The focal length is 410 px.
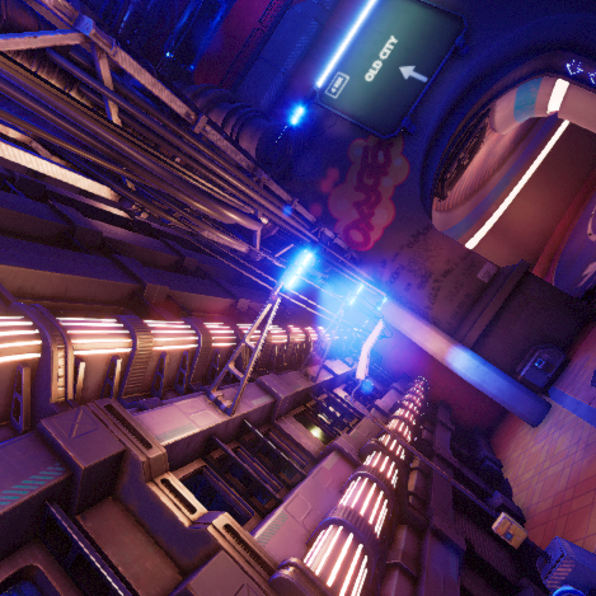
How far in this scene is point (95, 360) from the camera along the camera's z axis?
244 inches

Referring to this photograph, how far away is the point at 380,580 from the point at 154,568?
4.00m

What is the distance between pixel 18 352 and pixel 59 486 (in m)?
1.80

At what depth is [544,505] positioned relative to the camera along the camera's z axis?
11316 mm

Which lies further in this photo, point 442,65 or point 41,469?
point 442,65

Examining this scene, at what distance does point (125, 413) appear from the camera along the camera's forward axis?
17.0 feet

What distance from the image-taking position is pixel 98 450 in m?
4.49

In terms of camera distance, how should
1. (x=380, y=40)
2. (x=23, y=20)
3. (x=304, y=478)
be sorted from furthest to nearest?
1. (x=380, y=40)
2. (x=304, y=478)
3. (x=23, y=20)

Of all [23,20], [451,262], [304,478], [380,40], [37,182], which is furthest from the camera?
[380,40]

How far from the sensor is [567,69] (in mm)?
23461

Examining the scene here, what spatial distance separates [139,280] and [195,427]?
5.72m

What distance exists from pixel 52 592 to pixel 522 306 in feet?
66.6

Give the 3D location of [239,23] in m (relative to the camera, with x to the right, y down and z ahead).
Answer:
(-5.60, -26.85, 39.28)

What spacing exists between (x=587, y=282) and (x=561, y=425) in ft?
46.3

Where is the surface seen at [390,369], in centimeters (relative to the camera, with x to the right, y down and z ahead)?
(547, 411, 2357)

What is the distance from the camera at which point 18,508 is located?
390 cm

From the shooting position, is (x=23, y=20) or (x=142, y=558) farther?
(x=23, y=20)

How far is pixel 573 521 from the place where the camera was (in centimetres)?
952

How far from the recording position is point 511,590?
28.3 ft

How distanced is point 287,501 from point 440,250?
1773cm

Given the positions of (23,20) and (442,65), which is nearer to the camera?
(23,20)

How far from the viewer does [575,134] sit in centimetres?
5589

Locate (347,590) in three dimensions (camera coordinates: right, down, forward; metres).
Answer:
(0.55, 3.16, 4.48)
